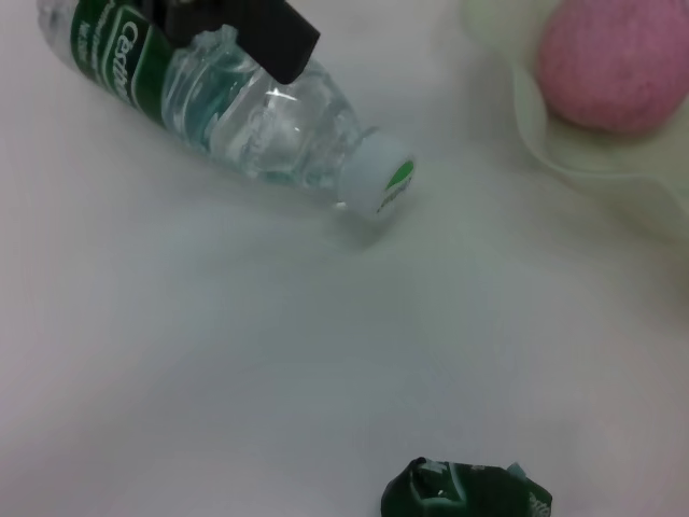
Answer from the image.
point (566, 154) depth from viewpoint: 0.291 m.
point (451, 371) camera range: 0.245 m.
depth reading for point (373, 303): 0.259 m.
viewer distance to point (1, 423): 0.237 m.
